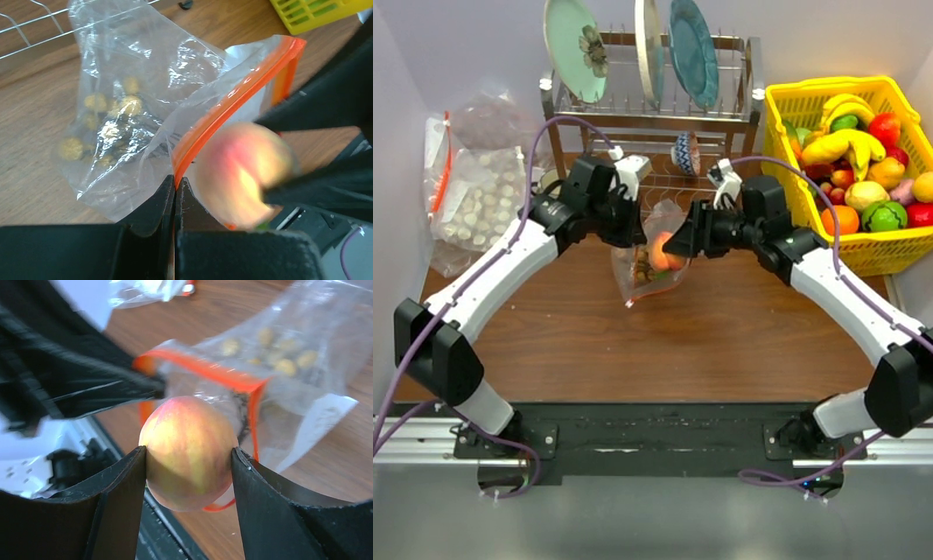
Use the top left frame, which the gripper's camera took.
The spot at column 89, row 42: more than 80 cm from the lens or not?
no

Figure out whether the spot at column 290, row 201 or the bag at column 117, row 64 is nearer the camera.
the spot at column 290, row 201

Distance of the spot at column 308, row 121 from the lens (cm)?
17 cm

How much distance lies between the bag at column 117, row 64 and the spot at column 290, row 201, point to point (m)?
0.29 m

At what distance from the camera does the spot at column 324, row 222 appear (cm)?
48 cm

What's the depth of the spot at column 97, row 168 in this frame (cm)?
31 cm

